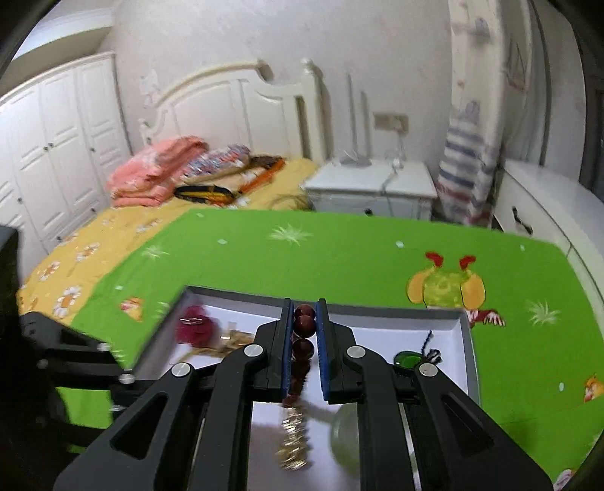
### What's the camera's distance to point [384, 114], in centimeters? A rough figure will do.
97

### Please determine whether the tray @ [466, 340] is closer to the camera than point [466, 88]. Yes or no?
Yes.

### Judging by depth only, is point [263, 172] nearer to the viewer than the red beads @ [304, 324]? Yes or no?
No.

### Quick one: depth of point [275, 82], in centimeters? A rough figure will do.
104

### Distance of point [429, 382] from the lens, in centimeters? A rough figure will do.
6

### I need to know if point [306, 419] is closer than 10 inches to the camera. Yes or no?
Yes.

